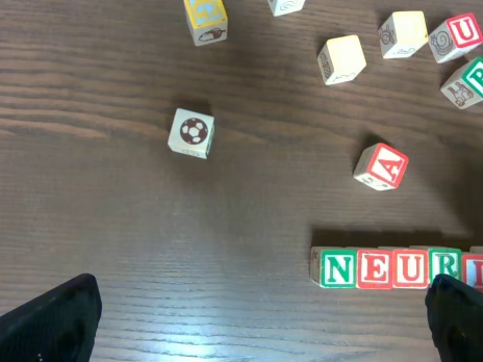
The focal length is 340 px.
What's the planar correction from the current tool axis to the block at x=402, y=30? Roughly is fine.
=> Right by 13 centimetres, up by 6 centimetres.
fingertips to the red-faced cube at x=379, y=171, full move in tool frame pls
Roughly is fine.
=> Right by 10 centimetres, down by 5 centimetres, forward by 18 centimetres.
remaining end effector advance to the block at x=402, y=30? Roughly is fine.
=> 25 centimetres.
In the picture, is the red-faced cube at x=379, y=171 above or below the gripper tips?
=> Above.
